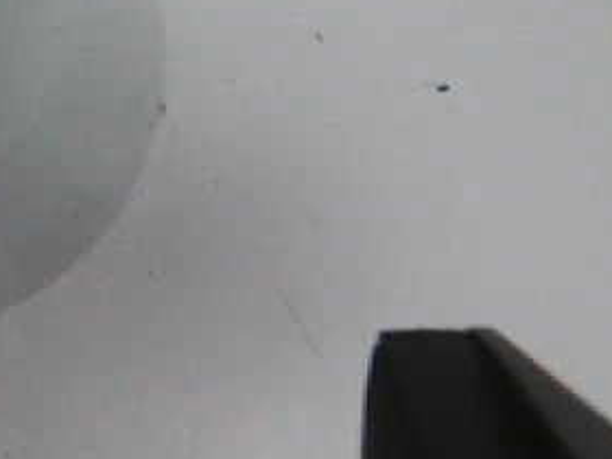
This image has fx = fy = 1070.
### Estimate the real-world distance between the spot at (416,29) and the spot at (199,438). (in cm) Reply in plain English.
Straight-line distance, the spot at (416,29) to the spot at (199,438): 11.5 centimetres.

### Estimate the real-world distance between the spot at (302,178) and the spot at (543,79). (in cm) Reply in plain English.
Straight-line distance, the spot at (302,178) to the spot at (543,79): 6.6 centimetres.

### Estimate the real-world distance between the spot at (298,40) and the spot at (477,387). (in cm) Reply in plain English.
Straight-line distance, the spot at (298,40) to the spot at (477,387): 18.4 centimetres.

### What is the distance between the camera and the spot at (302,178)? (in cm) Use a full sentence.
The spot at (302,178) is at a depth of 27.2 centimetres.

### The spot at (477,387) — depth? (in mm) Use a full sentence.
The camera sees the spot at (477,387) at a depth of 104 millimetres.

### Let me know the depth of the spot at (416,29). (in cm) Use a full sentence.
The camera is separated from the spot at (416,29) by 27.9 centimetres.

